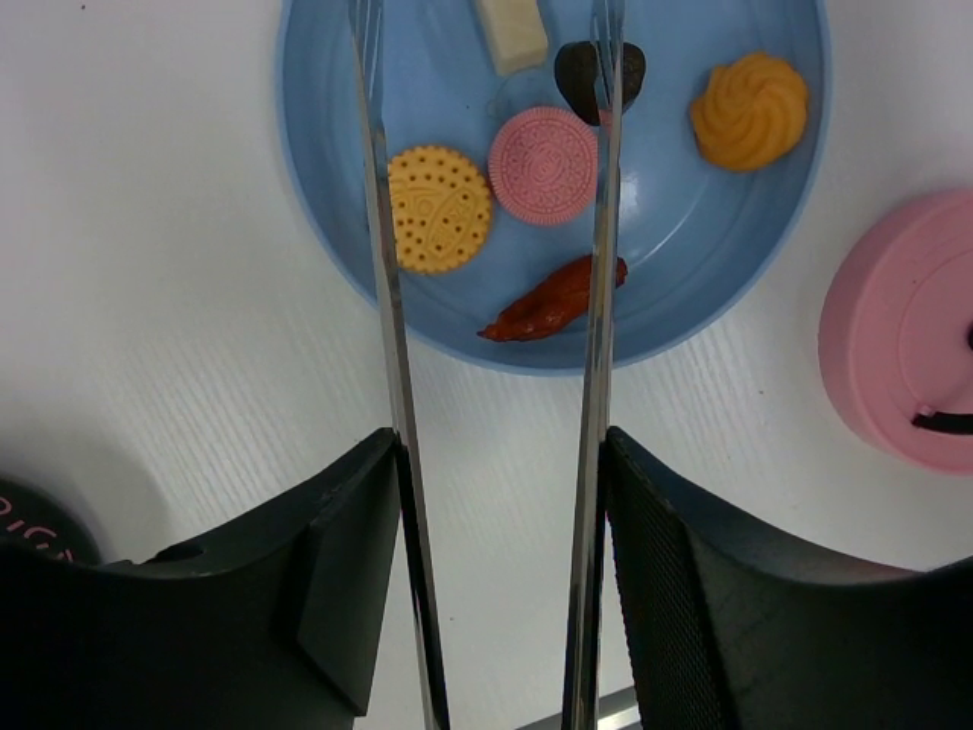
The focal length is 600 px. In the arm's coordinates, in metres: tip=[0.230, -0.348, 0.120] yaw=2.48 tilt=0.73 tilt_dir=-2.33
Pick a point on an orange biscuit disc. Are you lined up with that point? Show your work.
Orange biscuit disc: at (438, 207)
Going straight down, the gripper lands at: (480, 375)
Error right in the picture ≈ -0.016 m
Error up in the picture ≈ 0.068 m
Picture right, in the arm's axes = (cos(yaw), sin(yaw)) = (cos(2.48), sin(2.48)) = (-0.789, 0.614)
Picture up, in the arm's axes = (-sin(yaw), cos(yaw)) = (-0.614, -0.789)
Move = error right × picture right + error up × picture up = -0.016 × (-0.789, 0.614) + 0.068 × (-0.614, -0.789) = (-0.029, -0.063) m
Goal = tip + move = (0.230, -0.348) + (-0.029, -0.063) = (0.201, -0.411) m
Distance to move = √((-0.029)² + (-0.063)²) = 0.069 m
Lined up (within 0.02 m)? 0.069 ≥ 0.02, so no
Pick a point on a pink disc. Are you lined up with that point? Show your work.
Pink disc: at (543, 166)
Going straight down, the gripper lands at: (480, 375)
Error right in the picture ≈ 0.025 m
Error up in the picture ≈ 0.082 m
Picture right, in the arm's axes = (cos(yaw), sin(yaw)) = (cos(2.48), sin(2.48)) = (-0.789, 0.614)
Picture up, in the arm's axes = (-sin(yaw), cos(yaw)) = (-0.614, -0.789)
Move = error right × picture right + error up × picture up = 0.025 × (-0.789, 0.614) + 0.082 × (-0.614, -0.789) = (-0.070, -0.049) m
Goal = tip + move = (0.230, -0.348) + (-0.070, -0.049) = (0.160, -0.397) m
Distance to move = √((-0.070)² + (-0.049)²) = 0.085 m
Lined up (within 0.02 m)? 0.085 ≥ 0.02, so no
